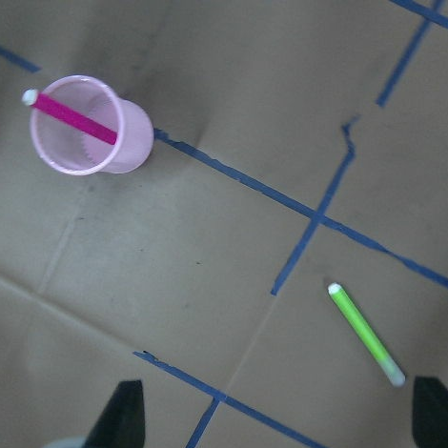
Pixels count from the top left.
**how far to the cup from gripper tips in each direction
Use a full sentence.**
For the tool tip to get to the cup, move it 12.6 cm left, 12.7 cm up and 30.2 cm forward.

